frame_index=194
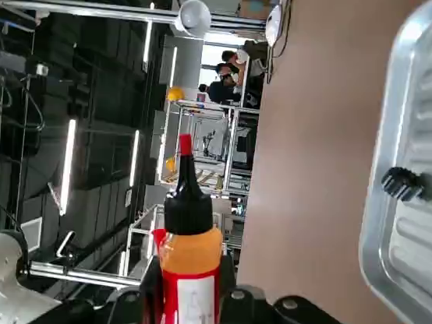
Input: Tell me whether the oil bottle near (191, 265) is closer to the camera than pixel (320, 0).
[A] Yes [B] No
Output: [A]
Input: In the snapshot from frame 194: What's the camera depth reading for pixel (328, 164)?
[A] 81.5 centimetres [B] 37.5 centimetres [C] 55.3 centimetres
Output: [B]
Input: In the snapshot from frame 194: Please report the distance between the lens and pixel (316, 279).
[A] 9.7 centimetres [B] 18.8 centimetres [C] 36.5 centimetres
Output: [C]
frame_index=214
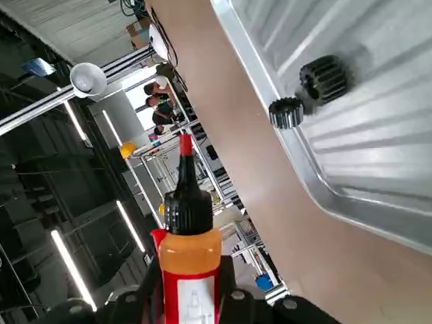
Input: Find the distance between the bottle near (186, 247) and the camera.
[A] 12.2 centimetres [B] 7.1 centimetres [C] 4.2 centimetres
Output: [A]
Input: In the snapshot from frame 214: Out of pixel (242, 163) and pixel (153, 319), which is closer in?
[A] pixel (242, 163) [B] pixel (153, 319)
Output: [B]
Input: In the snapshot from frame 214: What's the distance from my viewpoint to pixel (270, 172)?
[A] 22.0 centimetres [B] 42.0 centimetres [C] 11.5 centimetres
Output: [B]
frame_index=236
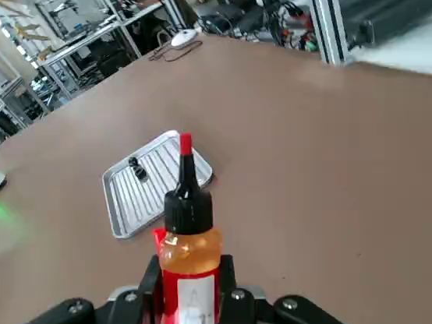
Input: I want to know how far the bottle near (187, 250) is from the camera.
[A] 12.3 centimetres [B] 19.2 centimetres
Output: [A]
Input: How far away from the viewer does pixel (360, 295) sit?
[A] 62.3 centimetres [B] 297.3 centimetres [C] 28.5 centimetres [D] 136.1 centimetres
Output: [C]
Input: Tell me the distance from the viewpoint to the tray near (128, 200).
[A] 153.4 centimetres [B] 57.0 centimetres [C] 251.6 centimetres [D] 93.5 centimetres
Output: [B]
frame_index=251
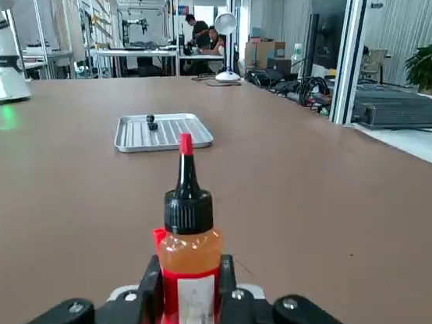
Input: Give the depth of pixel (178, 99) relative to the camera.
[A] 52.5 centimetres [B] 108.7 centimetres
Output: [B]
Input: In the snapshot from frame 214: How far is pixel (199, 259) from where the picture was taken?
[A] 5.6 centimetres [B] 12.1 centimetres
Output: [B]
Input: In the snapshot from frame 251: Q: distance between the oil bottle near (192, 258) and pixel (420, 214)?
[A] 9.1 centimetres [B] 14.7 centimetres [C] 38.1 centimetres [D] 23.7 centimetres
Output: [C]
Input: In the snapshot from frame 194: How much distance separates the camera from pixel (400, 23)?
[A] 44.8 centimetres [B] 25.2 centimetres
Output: [B]
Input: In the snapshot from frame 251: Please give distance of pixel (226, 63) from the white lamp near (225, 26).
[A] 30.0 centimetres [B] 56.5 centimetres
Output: [A]
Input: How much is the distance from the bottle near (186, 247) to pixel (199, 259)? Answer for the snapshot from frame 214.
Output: 0.7 centimetres
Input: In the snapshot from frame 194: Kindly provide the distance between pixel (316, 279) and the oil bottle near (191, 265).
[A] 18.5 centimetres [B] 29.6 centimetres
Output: [B]
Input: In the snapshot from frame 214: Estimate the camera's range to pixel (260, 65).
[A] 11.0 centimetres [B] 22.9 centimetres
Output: [B]
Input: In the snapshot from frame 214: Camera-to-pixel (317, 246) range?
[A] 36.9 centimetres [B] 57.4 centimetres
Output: [A]
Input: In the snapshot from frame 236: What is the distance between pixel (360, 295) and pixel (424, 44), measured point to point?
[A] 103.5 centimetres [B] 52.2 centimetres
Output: [B]
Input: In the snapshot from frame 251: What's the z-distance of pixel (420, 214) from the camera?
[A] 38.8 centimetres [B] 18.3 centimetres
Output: [A]
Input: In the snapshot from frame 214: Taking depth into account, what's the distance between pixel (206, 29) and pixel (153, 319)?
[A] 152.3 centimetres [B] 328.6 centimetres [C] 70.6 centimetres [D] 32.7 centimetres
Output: [D]
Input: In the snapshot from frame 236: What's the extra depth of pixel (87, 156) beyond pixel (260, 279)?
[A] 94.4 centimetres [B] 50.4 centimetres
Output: [B]
